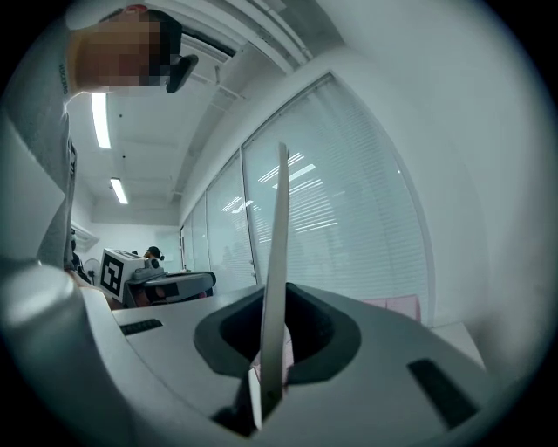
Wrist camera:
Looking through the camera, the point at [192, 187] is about 2.56 metres away.
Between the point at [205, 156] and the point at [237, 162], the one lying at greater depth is the point at [205, 156].
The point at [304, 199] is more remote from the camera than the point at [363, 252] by 0.22 metres.
